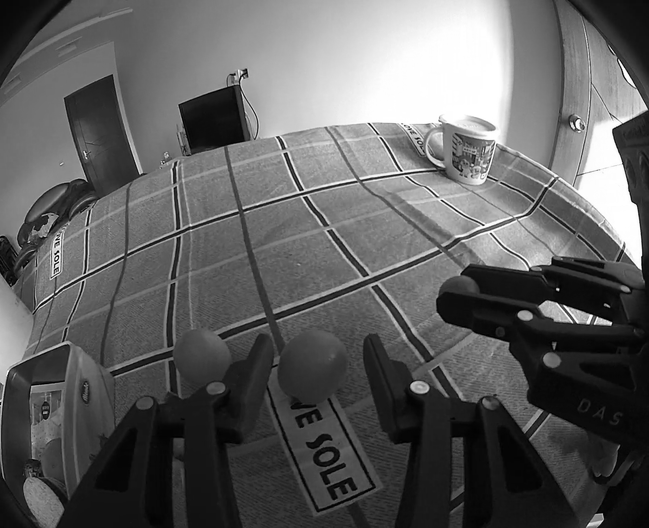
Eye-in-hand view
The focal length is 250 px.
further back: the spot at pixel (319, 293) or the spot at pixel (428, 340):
spot at pixel (319, 293)
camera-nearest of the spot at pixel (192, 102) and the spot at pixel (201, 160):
spot at pixel (201, 160)
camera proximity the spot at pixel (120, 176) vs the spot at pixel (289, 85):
spot at pixel (289, 85)
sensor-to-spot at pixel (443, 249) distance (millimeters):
199
